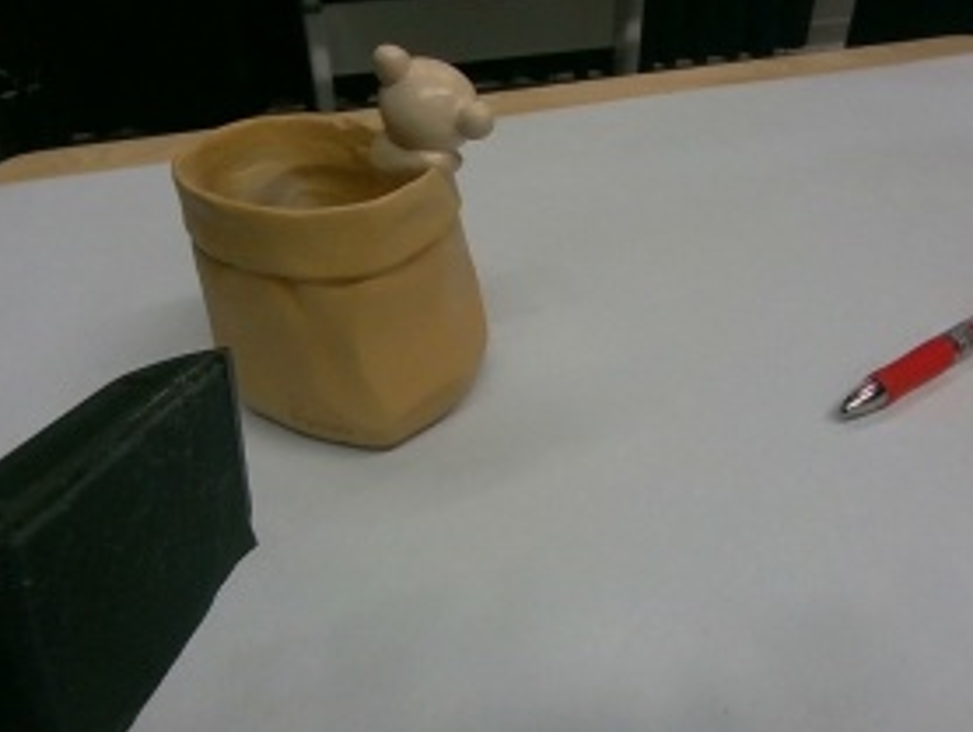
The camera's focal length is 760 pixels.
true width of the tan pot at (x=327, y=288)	7.5 centimeters
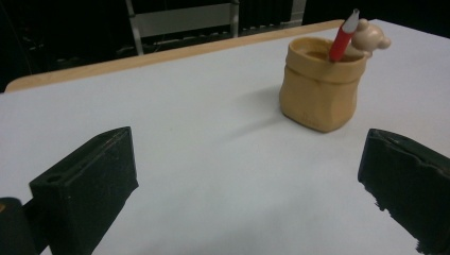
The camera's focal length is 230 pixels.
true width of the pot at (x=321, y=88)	7.4 centimeters
